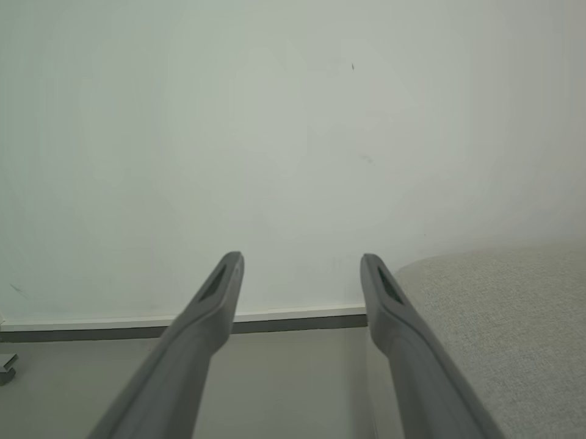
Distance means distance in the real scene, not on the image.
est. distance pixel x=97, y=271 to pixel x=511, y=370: 81.5 cm
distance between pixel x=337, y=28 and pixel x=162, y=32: 29.1 cm
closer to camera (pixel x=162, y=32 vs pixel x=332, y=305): pixel x=162, y=32
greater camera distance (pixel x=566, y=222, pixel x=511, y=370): pixel x=566, y=222
